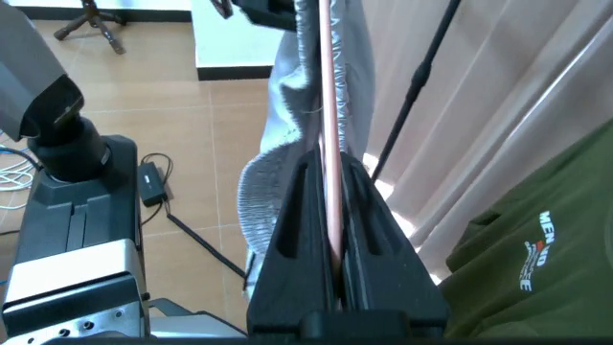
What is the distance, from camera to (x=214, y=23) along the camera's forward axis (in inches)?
70.32

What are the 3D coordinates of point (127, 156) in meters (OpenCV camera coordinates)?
(-0.298, -0.027, 0.523)

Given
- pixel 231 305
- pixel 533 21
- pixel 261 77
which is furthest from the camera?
pixel 261 77

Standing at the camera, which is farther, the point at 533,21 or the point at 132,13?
the point at 132,13

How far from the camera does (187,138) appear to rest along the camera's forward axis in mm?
1638

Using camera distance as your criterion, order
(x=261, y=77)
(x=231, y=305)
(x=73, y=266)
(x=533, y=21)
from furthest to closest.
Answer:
1. (x=261, y=77)
2. (x=231, y=305)
3. (x=533, y=21)
4. (x=73, y=266)

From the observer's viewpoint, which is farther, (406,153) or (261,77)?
(261,77)

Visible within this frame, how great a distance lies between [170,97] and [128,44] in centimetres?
72.5

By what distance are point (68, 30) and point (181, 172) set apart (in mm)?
1612

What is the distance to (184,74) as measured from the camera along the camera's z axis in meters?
1.989

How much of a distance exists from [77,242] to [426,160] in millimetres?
1003

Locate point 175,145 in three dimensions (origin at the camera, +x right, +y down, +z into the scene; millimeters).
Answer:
(-662, -141, 1604)

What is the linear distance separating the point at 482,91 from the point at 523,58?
0.423 ft

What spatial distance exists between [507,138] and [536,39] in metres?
0.236

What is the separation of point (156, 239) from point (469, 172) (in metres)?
1.176

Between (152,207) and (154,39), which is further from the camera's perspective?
(154,39)

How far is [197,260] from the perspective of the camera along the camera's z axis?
1216mm

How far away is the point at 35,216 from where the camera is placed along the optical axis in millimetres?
433

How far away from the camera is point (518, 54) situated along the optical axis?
71.2 centimetres

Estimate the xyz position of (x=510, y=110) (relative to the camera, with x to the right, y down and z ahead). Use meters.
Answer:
(0.514, -0.153, 0.764)

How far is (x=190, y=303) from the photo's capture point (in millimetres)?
1110

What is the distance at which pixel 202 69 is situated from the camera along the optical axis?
77.26 inches

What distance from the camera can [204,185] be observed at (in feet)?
4.759
